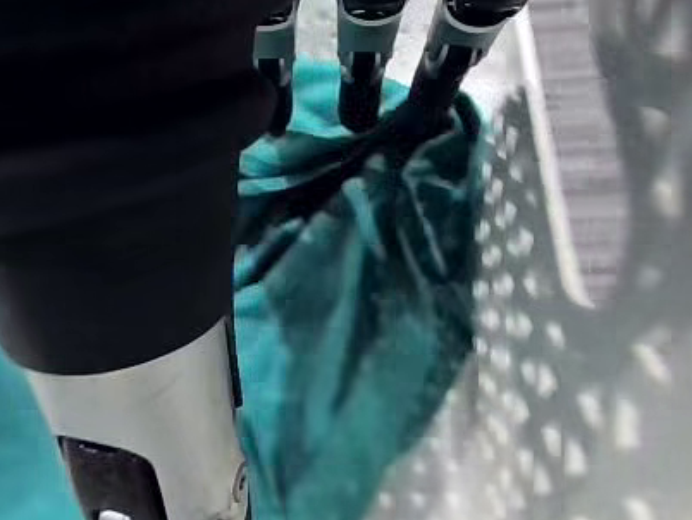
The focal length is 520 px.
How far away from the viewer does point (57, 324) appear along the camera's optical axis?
6.1 cm

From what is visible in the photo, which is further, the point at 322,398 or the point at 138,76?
the point at 322,398

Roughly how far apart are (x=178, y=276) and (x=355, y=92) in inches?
4.58

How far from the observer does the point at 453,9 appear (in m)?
0.118

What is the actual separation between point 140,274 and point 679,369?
0.307 feet

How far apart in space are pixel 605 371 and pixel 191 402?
0.280 ft

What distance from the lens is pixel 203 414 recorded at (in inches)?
2.97

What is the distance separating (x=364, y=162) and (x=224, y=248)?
5.38 inches

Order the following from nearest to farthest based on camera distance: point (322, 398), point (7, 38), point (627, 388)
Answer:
point (7, 38)
point (627, 388)
point (322, 398)

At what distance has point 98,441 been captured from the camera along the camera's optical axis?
7.1 centimetres

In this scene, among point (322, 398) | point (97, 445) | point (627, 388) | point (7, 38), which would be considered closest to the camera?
point (7, 38)

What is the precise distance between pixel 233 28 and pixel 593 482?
0.375ft

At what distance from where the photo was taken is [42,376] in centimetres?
6.7

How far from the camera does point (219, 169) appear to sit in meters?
0.063

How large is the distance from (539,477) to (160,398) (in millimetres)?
101

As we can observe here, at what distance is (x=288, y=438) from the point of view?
187 mm

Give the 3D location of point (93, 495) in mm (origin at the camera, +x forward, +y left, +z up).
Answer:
(77, 38, -36)

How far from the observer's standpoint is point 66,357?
6.4 centimetres

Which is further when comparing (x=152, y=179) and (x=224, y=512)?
(x=224, y=512)

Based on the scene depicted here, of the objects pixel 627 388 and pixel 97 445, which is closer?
pixel 97 445

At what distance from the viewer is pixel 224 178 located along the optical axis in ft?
0.214

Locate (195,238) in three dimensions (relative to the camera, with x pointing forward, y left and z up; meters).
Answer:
(0.065, 0.019, 0.003)

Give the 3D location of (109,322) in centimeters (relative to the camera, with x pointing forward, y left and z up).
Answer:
(6.3, 3.0, -0.8)
